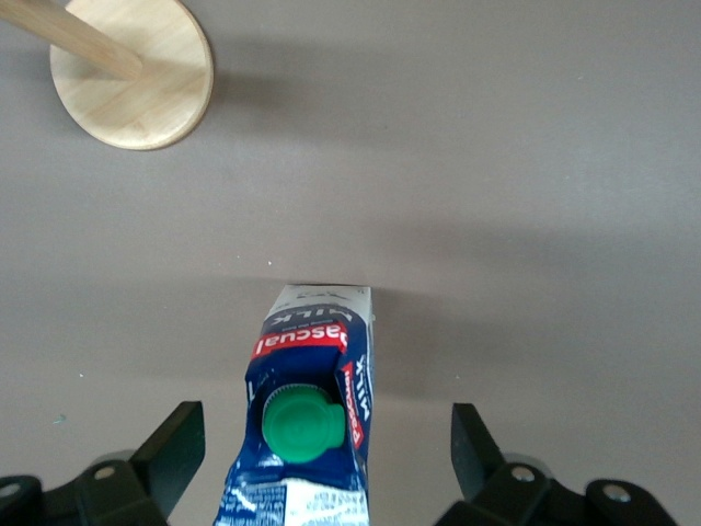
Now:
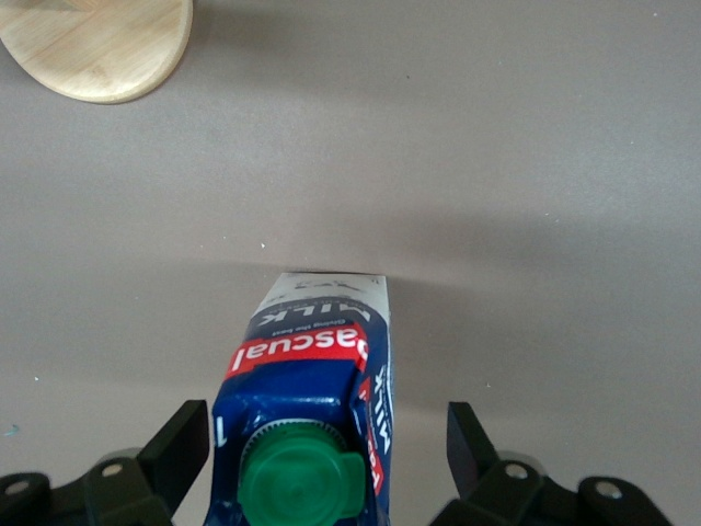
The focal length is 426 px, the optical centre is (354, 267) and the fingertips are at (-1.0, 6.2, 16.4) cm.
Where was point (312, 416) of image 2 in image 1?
[309, 382]
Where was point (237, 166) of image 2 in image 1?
[248, 198]
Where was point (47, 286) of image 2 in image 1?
[91, 297]
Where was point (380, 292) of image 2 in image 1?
[364, 300]
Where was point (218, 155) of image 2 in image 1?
[233, 190]
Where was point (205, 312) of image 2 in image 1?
[222, 318]
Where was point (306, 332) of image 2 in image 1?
[305, 328]
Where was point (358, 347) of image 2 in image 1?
[341, 338]
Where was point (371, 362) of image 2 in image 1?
[352, 350]
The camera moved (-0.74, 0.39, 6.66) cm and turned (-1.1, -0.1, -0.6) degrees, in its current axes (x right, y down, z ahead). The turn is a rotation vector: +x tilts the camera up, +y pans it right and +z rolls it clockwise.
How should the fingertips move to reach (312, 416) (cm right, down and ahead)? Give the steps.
Match in image 1: (309, 382)
Lens distortion: small
With the camera's turn undone = (309, 382) rotated by (1.1, 0.1, 0.6) degrees = (309, 373)
Disparity in y = 373 - 416 = -43 px
Pixels from centre = 373 - 267 = 106 px
Depth = (focal length * move down - pixels from centre * move ahead) / disparity = (426 * 0.39 - 106 * 6.66) / (-43) = (166.14 - 705.96) / (-43) = -539.82 / (-43) = 12.6 cm
Right of the camera = (x - centre x) * depth / focal length = (312 - 354) * 12.6 / 426 = -1.2 cm
Down from the camera = (y - centre y) * depth / focal length = (416 - 267) * 12.6 / 426 = 4.4 cm
Offset = (right, down, depth) - fingertips = (-1.2, 4.4, 12.6) - (-1.0, 6.2, 16.4) = (-0.2, -1.8, -3.8) cm
Between the fingers? no
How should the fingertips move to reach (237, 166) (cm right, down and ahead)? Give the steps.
Match in image 1: (248, 198)
Lens distortion: small
With the camera's turn undone = (248, 198) rotated by (1.1, 0.1, 0.6) degrees = (249, 189)
Disparity in y = 189 - 166 = 23 px
Pixels from centre = 189 - 267 = -78 px
Depth = (focal length * move down - pixels from centre * move ahead) / disparity = (426 * 0.39 - (-78) * 6.66) / 23 = (166.14 - (-519.48)) / 23 = 685.62 / 23 = 29.8 cm
Right of the camera = (x - centre x) * depth / focal length = (237 - 354) * 29.8 / 426 = -8.2 cm
Down from the camera = (y - centre y) * depth / focal length = (166 - 267) * 29.8 / 426 = -7.1 cm
Offset = (right, down, depth) - fingertips = (-8.2, -7.1, 29.8) - (-1.0, 6.2, 16.4) = (-7.2, -13.3, 13.4) cm
Between the fingers? no
